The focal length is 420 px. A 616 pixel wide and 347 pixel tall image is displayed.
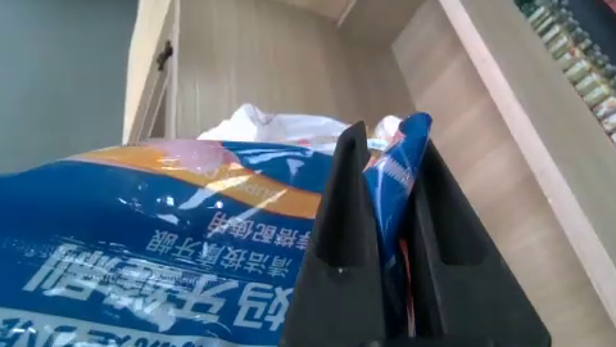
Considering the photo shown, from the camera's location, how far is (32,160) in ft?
3.318

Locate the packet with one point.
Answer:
(128, 251)

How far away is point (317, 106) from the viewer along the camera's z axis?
0.589 metres

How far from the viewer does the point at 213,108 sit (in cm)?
50.8

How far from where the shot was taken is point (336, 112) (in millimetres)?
599
